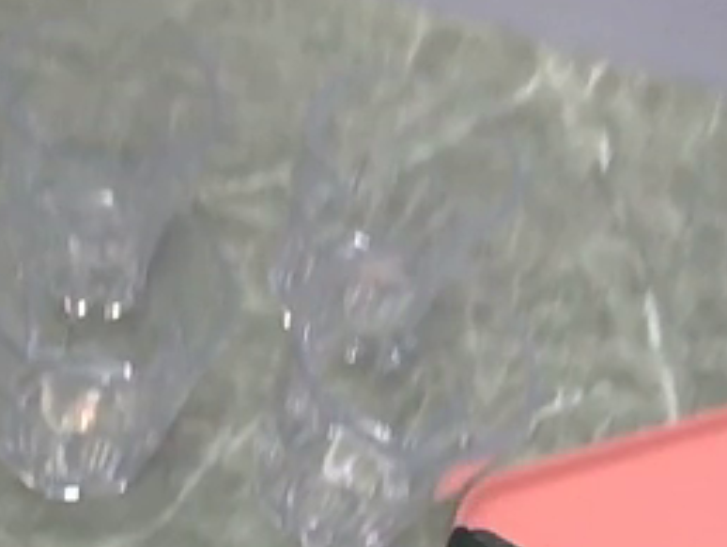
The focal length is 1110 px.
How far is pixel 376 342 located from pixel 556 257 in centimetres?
11.5

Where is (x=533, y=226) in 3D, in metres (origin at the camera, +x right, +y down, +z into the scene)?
(0.079, -0.021, 0.556)

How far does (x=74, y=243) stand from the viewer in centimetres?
46.0

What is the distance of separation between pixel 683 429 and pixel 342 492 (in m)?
0.159

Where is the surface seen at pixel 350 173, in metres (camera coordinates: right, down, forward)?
(-0.007, -0.047, 0.540)

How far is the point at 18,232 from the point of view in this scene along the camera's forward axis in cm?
45.4

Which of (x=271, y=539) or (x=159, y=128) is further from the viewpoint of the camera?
(x=159, y=128)

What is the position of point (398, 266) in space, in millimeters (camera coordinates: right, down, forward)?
(15, -2, 510)

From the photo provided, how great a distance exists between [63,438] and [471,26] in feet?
1.162

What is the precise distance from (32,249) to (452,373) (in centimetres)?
18.5

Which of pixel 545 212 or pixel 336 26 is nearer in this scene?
pixel 545 212

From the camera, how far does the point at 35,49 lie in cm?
52.5

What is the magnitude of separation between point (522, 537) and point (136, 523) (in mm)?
151

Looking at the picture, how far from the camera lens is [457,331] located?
1.632ft

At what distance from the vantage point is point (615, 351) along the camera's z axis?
520 mm

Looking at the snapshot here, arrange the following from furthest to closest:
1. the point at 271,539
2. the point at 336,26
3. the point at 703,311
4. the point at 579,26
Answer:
the point at 579,26 → the point at 336,26 → the point at 703,311 → the point at 271,539

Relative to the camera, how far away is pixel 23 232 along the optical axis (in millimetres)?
455

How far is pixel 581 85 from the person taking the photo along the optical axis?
64.0cm

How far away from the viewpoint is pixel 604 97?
0.639m

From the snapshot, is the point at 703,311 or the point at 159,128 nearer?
the point at 159,128

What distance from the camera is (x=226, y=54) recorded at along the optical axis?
56.7 centimetres

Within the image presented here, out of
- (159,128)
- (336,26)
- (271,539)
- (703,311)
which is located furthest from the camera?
(336,26)

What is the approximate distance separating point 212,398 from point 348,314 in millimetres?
78
